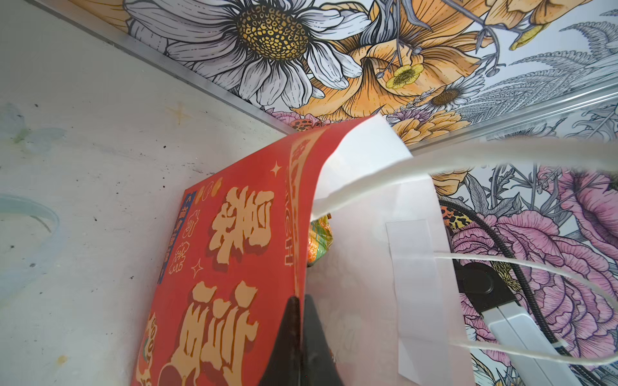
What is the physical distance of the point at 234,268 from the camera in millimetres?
130

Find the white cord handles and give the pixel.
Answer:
(528,263)

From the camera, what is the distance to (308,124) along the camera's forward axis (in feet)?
1.783

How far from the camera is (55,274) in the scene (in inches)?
7.51

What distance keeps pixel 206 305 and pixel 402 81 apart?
18.35 inches

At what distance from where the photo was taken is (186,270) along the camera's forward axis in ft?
0.581

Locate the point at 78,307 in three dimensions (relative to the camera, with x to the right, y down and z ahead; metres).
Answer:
(-0.202, 0.103, 0.197)

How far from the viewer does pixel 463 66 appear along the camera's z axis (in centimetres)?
40.1

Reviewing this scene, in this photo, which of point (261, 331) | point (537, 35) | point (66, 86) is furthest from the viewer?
point (537, 35)

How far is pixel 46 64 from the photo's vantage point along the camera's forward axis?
0.216 meters

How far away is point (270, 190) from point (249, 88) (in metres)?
0.340

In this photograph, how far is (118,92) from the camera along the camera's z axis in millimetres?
259

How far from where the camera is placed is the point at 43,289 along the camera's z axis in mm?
184

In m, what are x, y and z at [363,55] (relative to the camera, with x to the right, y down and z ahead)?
(0.101, -0.202, 0.360)

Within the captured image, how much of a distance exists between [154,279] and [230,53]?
31.0 cm

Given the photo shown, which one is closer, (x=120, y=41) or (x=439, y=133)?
(x=120, y=41)

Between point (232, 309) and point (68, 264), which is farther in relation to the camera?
point (68, 264)

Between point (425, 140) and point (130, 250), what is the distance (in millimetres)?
742
